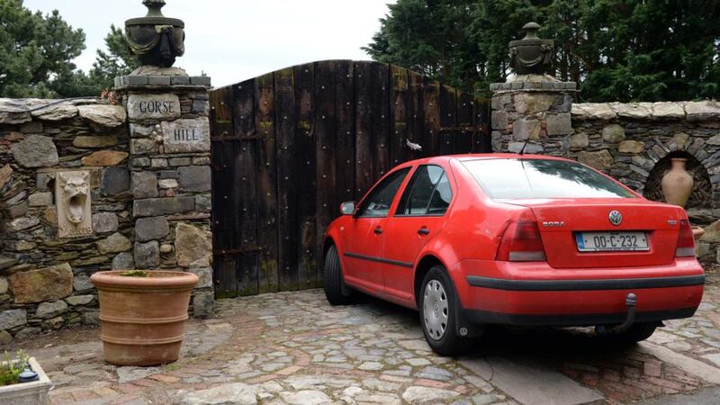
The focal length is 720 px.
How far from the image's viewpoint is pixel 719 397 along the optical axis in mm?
4371

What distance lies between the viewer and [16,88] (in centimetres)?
2122

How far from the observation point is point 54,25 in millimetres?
25562

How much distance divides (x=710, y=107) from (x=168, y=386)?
712 cm

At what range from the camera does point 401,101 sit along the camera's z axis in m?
8.17

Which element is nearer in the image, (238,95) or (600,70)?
(238,95)

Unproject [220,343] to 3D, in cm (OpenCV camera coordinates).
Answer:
(-111, 112, 573)

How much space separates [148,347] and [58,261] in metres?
1.80

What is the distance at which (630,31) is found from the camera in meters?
14.2

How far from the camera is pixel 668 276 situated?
4426 millimetres

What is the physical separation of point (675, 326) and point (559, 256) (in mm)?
2326

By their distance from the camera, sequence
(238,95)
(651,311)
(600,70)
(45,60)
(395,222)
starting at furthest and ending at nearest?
(45,60)
(600,70)
(238,95)
(395,222)
(651,311)

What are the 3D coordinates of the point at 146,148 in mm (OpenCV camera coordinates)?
(-1901, -484, 6426)

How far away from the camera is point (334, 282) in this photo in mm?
6977

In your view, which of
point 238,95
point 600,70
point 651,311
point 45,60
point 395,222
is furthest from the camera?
point 45,60

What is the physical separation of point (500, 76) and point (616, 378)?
14713 millimetres

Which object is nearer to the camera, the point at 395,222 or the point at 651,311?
the point at 651,311

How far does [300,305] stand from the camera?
7121 millimetres

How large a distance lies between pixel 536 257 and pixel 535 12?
1374 centimetres

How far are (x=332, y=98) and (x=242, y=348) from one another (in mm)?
3305

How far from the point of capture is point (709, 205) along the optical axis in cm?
879

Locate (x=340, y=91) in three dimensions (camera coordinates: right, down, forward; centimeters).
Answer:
(-21, -122, 791)
